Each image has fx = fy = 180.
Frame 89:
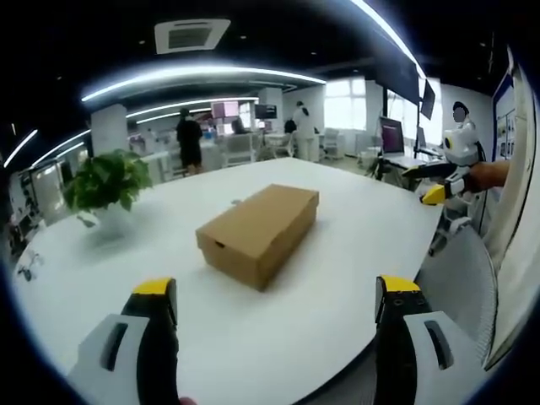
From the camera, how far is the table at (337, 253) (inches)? Its depth is about 15.1 in.
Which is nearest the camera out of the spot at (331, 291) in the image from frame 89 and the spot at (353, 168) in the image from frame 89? The nearer one is the spot at (331, 291) in the image from frame 89.
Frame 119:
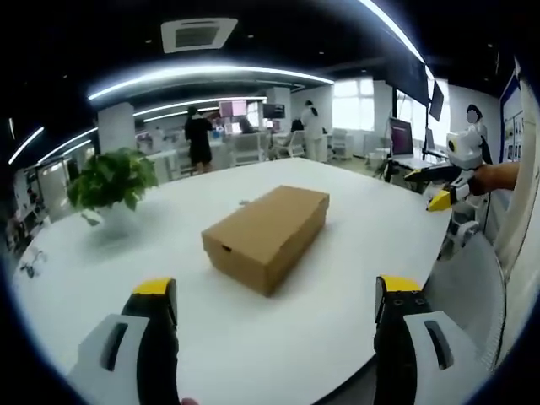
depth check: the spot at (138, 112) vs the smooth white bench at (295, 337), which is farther The spot at (138, 112) sits farther back.
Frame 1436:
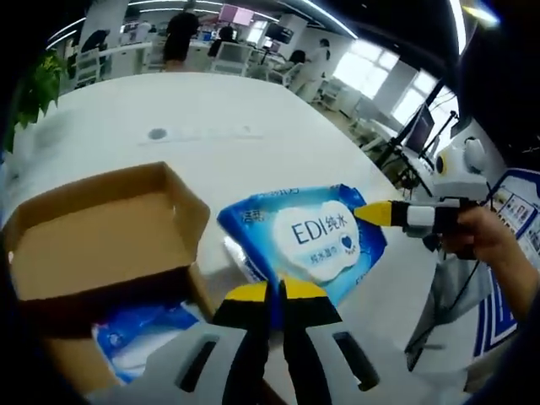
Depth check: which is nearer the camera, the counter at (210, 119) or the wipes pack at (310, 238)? The closer one is the wipes pack.
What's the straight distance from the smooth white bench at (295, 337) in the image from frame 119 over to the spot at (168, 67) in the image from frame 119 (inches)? Looks like 181.2 in.
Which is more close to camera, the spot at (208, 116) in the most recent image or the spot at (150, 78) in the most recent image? The spot at (208, 116) in the most recent image, it seems.
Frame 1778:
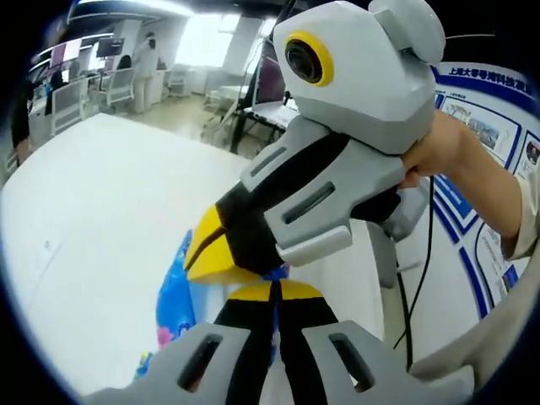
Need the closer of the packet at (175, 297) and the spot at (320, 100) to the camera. Going with the spot at (320, 100).
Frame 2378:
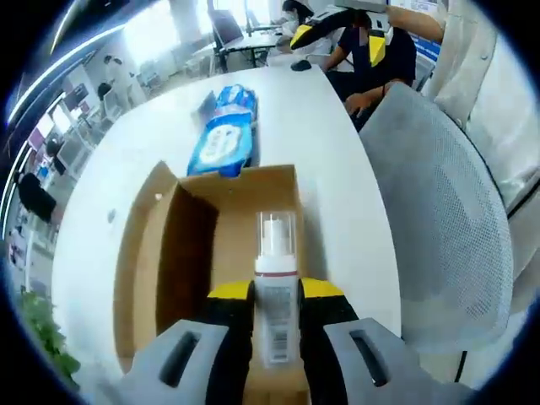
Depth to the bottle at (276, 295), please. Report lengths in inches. Approximately 3.9 in.
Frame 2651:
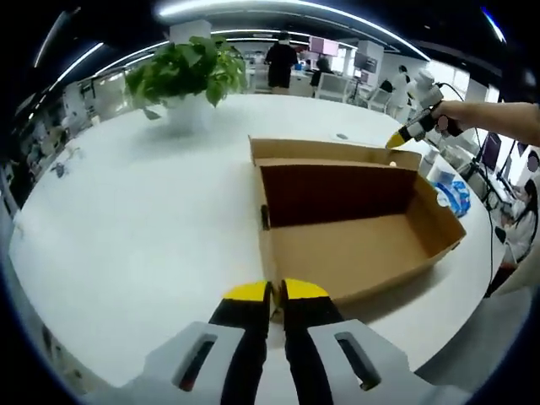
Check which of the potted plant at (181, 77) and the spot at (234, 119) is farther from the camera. The more distant is the spot at (234, 119).
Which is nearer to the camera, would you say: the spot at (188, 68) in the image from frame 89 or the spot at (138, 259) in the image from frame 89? The spot at (138, 259) in the image from frame 89 is closer.
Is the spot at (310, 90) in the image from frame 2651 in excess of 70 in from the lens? yes
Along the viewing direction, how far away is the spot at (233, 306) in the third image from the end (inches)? The depth is 2.8 in.
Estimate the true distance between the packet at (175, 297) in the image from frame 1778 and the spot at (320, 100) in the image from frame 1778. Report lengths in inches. Straight line: 5.7 in.
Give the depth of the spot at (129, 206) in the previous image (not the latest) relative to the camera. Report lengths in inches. That's 12.3 in.
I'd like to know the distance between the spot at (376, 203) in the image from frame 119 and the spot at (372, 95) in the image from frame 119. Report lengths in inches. About 201.0 in, straight-line.
